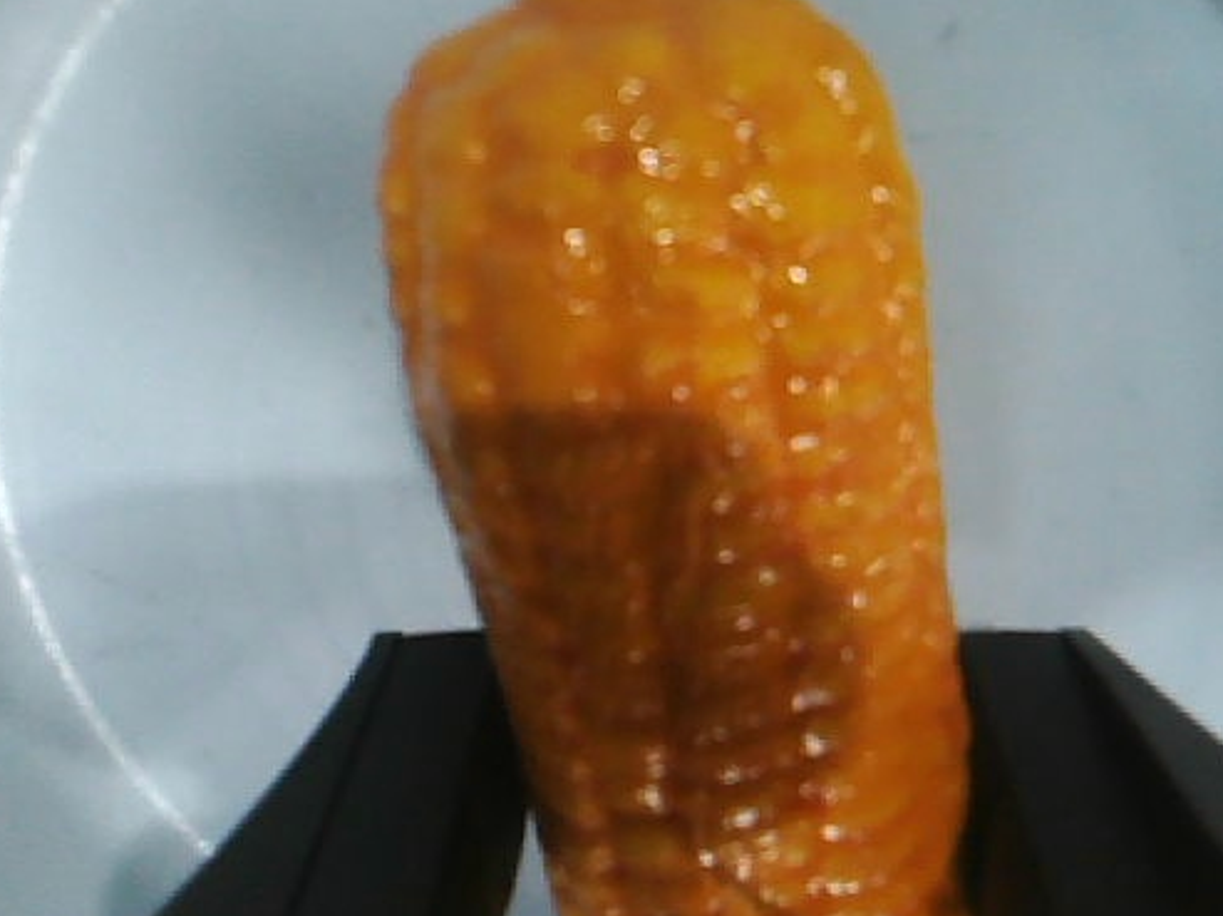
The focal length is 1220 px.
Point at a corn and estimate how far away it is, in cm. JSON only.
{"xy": [651, 202], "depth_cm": 8.0}
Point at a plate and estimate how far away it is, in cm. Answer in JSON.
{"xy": [1201, 78], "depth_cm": 12.1}
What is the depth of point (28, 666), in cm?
14.8
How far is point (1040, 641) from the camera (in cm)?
10.8
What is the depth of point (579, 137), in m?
0.08
